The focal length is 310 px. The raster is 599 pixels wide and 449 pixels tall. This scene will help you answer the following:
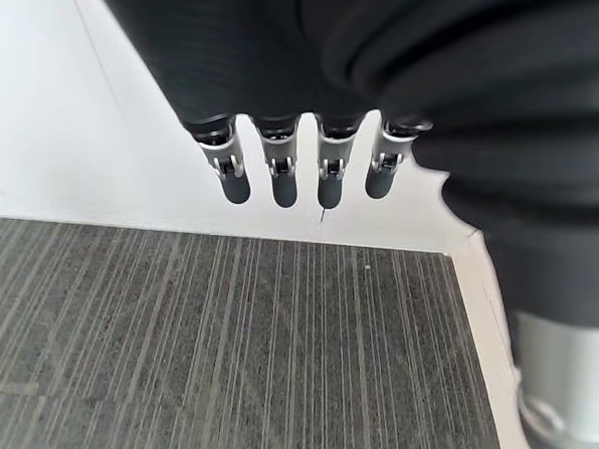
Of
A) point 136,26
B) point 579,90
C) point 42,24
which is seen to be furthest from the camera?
point 42,24

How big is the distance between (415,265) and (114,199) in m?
0.746

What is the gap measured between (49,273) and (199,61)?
774 mm

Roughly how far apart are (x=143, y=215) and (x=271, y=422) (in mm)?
585

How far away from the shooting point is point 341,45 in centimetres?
6.3

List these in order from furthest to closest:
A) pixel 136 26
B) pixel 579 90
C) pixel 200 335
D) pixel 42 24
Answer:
pixel 200 335 > pixel 42 24 > pixel 136 26 > pixel 579 90

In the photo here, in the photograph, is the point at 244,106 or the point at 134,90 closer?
the point at 244,106

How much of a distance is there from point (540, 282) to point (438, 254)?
2.462 ft

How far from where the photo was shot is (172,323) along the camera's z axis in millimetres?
639

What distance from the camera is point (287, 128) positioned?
14.0 cm

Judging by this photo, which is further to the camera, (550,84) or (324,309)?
(324,309)

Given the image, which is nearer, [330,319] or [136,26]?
[136,26]

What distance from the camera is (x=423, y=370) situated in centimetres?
62.1

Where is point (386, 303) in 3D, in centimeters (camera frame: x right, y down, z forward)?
(19.5, 17.8, 68.9)

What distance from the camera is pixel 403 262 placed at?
0.742 m

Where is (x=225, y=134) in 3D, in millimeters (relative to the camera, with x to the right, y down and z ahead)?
(-27, -34, 120)

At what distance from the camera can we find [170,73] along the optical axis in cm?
8.1

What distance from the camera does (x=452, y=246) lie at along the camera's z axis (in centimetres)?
84.5

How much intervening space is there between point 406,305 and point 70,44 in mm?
758

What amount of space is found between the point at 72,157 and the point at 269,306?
1.698 feet

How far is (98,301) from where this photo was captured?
25.42 inches

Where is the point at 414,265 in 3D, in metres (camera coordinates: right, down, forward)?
(0.277, 0.099, 0.738)

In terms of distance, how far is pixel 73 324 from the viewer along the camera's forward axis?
2.026 ft
